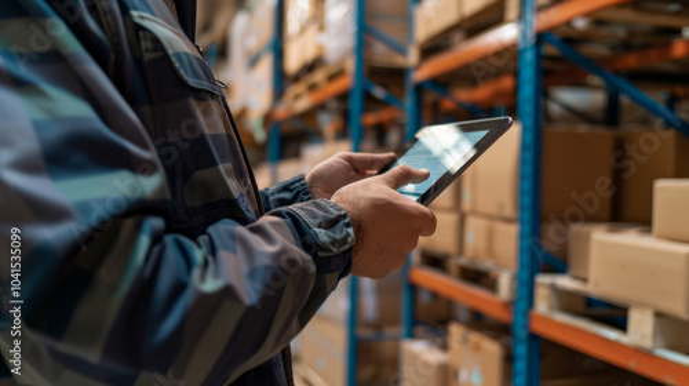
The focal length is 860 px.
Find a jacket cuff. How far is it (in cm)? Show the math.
Location: (330, 235)
Opposite edges: (314, 200), (346, 275)
Apparent size = √((346 - 314)² + (275 - 200)²) = 82 px
Actual size ≈ 9.1 cm
Distance from the camera = focal length · actual size / apparent size = 860 · 9.1 / 82 = 95.4 cm
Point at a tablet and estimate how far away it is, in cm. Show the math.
Location: (447, 153)
Opposite edges: (398, 189), (510, 117)
Apparent size = √((510 - 398)² + (189 - 117)²) = 133 px
Actual size ≈ 18.0 cm
Distance from the camera = focal length · actual size / apparent size = 860 · 18.0 / 133 = 116.4 cm
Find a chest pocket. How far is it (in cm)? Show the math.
Location: (192, 127)
Opposite edges: (148, 14), (222, 215)
Apparent size = √((222 - 148)² + (215 - 14)²) = 214 px
Actual size ≈ 23.6 cm
Distance from the camera = focal length · actual size / apparent size = 860 · 23.6 / 214 = 94.8 cm
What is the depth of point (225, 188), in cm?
96.2
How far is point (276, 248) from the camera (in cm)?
90.9
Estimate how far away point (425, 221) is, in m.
1.03
